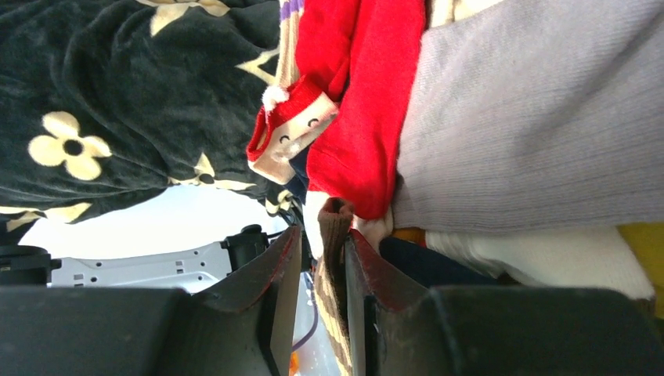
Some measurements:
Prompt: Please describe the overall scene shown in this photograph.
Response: A dark gripper is positioned over an assortment of soft fabric items, with a striped piece of fabric between its fingers. Red, grey, white and black textiles surround it, and a white surface is visible beneath them on the left.

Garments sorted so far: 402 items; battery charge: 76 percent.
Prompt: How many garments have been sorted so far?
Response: A total of 402 items have been sorted so far.

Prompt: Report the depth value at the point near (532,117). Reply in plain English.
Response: The point near (532,117) has a depth from the camera of 93 mm.

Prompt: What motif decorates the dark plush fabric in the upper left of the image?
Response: Cream-coloured flowers

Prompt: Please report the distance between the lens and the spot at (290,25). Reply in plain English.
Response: The spot at (290,25) sits 232 mm from the camera.

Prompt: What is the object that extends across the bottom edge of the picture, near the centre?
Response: It is a dark two-fingered gripper.

